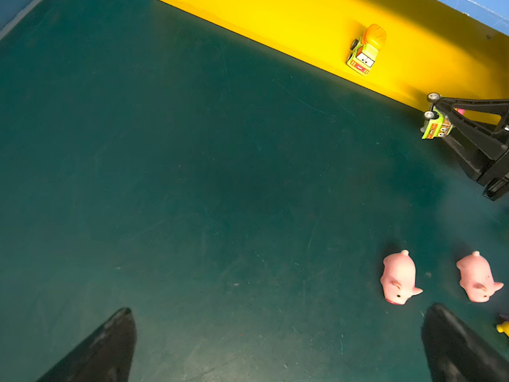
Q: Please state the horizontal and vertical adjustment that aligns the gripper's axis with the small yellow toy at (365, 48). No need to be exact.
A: Shift it 4 inches right and 1 inch up.
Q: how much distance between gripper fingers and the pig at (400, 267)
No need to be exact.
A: Looks like 9 inches.
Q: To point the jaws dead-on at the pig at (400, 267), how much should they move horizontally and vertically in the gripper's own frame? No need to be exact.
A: It's 5 inches right and 5 inches down.
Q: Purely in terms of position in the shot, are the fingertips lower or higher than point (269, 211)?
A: In the shot, the fingertips appear lower than point (269, 211).
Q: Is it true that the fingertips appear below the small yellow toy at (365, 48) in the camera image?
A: Yes.
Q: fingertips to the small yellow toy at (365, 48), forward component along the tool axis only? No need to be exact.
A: 11 inches.
